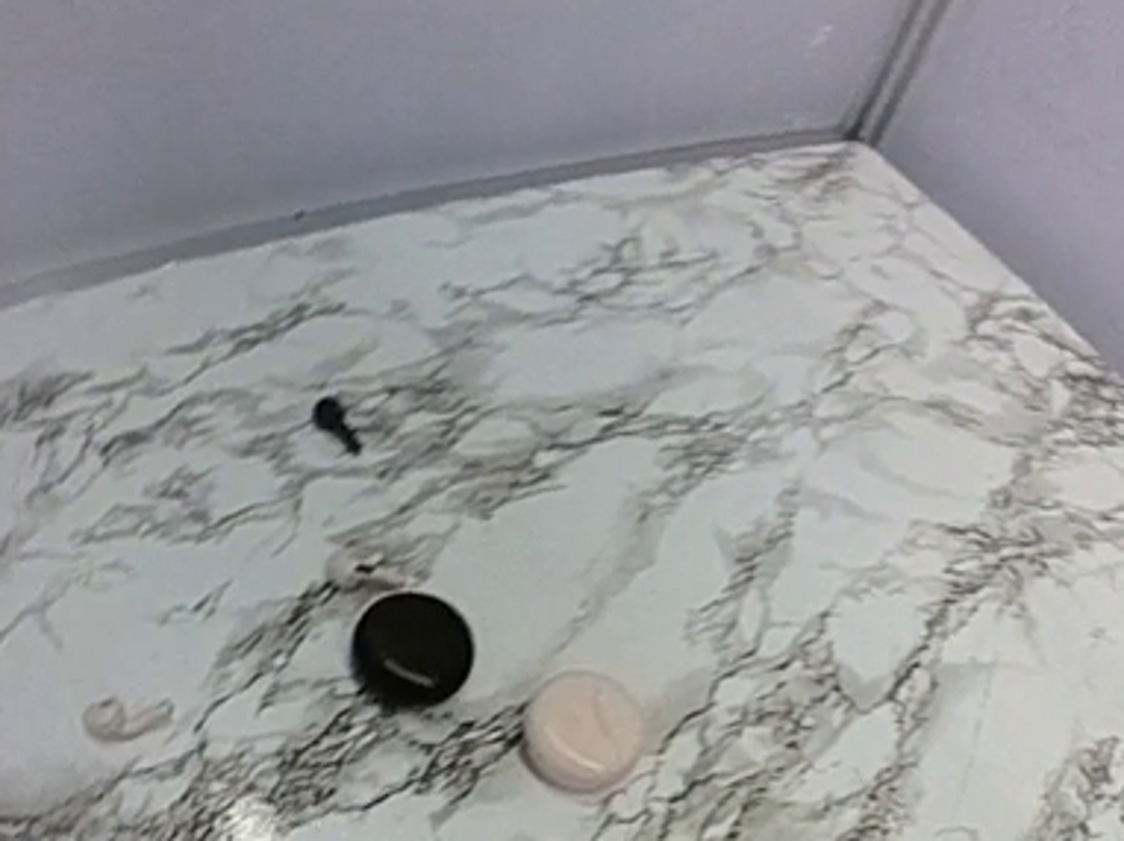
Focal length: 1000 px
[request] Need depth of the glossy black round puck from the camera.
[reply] about 38.4 cm
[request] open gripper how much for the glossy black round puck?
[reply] about 4.7 cm
